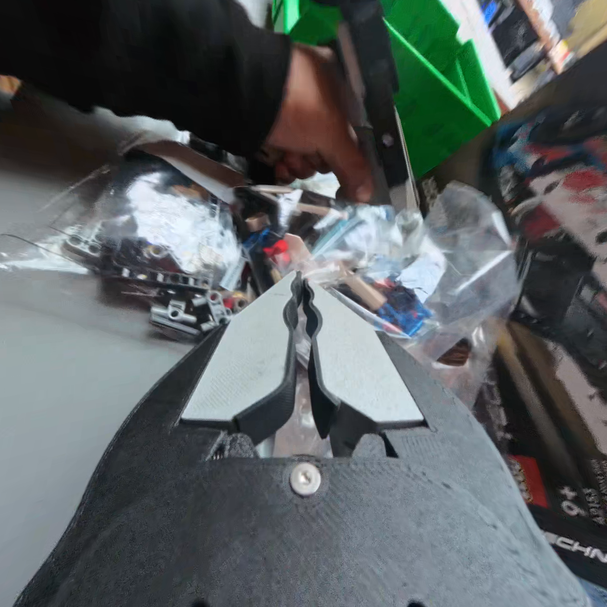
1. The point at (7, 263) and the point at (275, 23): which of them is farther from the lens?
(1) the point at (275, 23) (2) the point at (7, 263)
1
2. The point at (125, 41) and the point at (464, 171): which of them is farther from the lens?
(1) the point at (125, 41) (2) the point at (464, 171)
2
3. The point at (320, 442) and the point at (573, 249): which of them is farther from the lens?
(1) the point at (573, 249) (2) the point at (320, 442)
1
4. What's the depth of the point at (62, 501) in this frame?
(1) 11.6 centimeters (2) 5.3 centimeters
1
